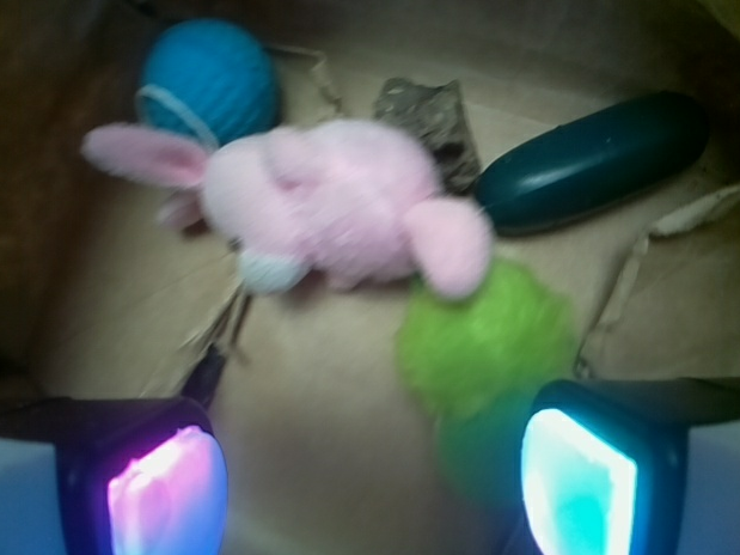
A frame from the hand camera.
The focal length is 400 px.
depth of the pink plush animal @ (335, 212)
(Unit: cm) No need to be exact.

Approx. 9cm

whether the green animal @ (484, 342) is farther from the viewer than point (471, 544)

No

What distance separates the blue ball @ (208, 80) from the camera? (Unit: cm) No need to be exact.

Approx. 11cm

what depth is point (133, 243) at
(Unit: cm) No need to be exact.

Approx. 14cm

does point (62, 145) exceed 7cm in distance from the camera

Yes

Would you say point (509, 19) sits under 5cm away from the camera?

No

